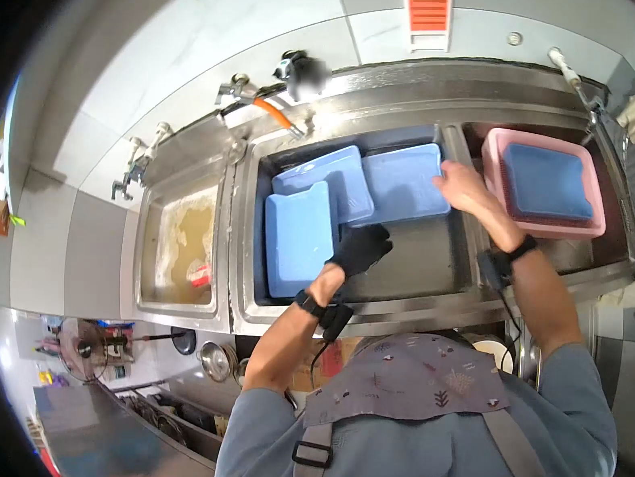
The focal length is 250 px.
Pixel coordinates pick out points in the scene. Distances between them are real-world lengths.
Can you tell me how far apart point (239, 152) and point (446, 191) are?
1.917ft

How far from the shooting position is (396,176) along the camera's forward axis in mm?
644

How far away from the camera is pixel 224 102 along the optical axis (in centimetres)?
60.5

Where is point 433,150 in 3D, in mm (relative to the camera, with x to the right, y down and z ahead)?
(300, -240, 583)

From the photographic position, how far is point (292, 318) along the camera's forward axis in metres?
0.385

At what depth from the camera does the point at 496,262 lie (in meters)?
0.308

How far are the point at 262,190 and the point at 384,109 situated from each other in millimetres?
400

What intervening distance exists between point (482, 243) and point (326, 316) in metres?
0.346

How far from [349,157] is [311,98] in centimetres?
19.8

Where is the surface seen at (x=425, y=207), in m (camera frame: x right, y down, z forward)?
(0.273, -0.082, 0.589)

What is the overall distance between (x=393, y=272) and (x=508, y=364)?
0.733m

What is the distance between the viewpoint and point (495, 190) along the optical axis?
0.472 meters

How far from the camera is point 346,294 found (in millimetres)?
623

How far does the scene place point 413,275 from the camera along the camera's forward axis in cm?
59.4

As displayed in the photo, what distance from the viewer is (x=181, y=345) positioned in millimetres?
2035

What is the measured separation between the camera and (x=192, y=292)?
0.803 m

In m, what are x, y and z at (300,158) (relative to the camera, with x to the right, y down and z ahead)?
(-0.056, -0.238, 0.717)

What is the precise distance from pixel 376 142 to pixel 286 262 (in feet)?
1.350
